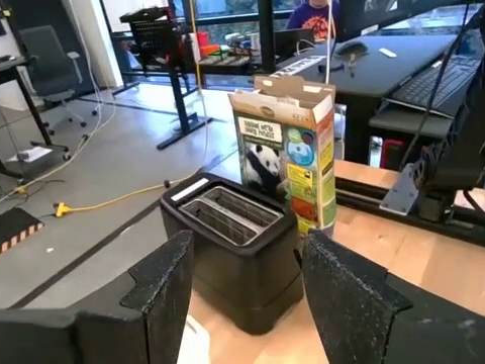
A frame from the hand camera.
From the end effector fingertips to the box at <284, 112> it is 36.5 centimeters.
